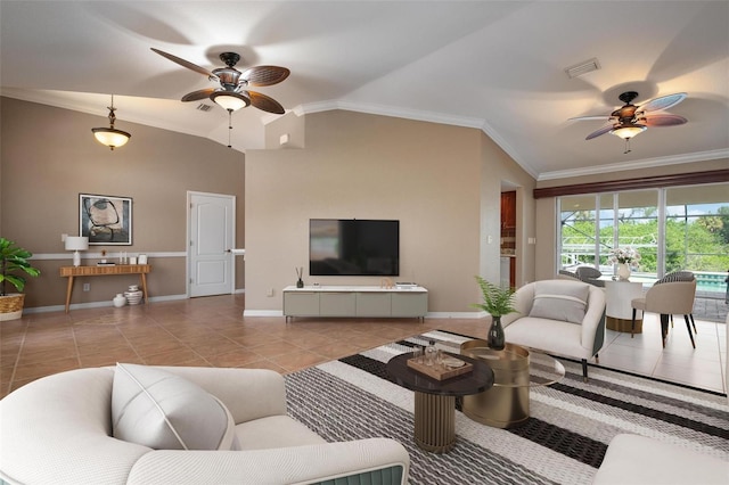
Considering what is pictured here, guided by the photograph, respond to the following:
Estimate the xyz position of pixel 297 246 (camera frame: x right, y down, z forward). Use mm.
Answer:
(-1025, 61, 5090)

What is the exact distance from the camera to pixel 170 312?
17.6ft

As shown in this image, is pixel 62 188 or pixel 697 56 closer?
pixel 697 56

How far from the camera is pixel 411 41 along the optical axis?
324 cm

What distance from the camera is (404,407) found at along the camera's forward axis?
90.8 inches

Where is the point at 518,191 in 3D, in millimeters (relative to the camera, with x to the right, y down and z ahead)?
(3178, -1044, 6812)

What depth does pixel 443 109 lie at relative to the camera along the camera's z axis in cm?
483

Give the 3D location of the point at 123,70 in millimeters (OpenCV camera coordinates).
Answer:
(-2534, -1815, 3480)

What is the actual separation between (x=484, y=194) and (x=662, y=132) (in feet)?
9.63

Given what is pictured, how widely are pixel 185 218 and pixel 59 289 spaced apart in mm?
2241

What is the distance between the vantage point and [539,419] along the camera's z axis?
215cm

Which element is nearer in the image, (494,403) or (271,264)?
(494,403)

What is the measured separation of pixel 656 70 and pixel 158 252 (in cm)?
789

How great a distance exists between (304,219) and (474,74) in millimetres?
2996

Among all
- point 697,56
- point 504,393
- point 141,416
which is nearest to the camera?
point 141,416

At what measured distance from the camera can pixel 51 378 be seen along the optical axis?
1.00m

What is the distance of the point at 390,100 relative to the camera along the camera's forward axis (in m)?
4.75

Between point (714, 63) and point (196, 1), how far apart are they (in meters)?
5.05

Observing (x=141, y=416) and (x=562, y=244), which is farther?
(x=562, y=244)

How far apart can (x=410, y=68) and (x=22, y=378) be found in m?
4.78

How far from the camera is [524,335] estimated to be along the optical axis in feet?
9.52

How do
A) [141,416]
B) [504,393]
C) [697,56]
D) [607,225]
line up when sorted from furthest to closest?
[607,225] → [697,56] → [504,393] → [141,416]

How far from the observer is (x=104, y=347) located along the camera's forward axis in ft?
11.7
